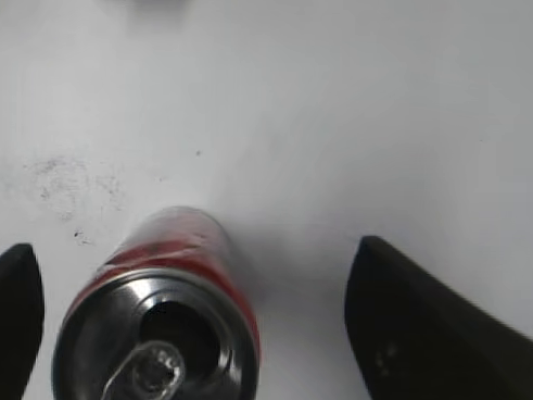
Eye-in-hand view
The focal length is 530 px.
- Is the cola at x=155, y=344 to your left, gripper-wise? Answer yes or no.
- Yes
